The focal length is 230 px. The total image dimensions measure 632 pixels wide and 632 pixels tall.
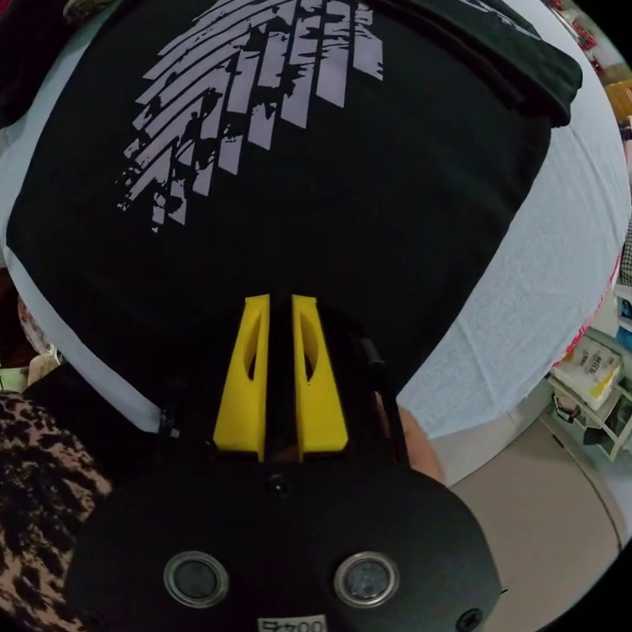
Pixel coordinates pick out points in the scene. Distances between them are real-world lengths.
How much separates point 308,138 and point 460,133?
13.9cm

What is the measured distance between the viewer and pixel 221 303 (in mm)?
200

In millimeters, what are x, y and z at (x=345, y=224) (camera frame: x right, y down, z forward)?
(25, -73, 179)

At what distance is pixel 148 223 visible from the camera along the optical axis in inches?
7.04

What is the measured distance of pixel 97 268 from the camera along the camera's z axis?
0.19m

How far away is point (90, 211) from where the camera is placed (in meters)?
0.17

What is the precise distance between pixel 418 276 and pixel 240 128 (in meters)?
0.20

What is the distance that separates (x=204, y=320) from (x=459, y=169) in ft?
0.89

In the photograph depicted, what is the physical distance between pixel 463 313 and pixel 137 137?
0.37 metres

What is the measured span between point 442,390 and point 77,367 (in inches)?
20.99

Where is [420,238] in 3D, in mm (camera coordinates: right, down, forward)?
(88, -63, 180)

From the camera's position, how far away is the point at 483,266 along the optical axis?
18.4cm

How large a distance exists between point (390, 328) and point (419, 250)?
7.1 centimetres

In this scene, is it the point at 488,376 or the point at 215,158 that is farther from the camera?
the point at 488,376

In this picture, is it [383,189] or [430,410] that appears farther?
[430,410]

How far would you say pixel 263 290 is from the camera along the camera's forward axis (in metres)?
0.20

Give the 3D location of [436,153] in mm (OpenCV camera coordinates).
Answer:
(108, -135, 158)

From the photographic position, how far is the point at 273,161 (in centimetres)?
16.4

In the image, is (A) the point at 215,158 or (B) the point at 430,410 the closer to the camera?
(A) the point at 215,158

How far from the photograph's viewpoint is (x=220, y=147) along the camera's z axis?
6.28 inches

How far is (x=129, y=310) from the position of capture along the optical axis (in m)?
0.20
